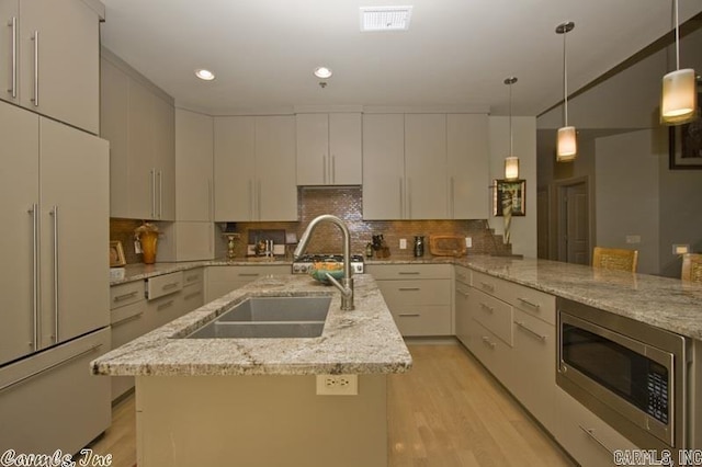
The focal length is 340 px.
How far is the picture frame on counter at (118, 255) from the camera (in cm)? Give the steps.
Edges: (116, 240), (118, 267)
True size ~ 22.7 cm
Size in the image = sqrt((118 - 116)**2 + (267 - 240)**2) = 27 px
Depth = focal length * true size / size in the image = 340 * 22.7 / 27 = 285.9 cm
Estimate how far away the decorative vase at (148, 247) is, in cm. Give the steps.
Edges: (148, 231), (148, 264)
True size ~ 31.2 cm
Size in the image = 264 - 231 = 33 px
Depth = focal length * true size / size in the image = 340 * 31.2 / 33 = 321.5 cm
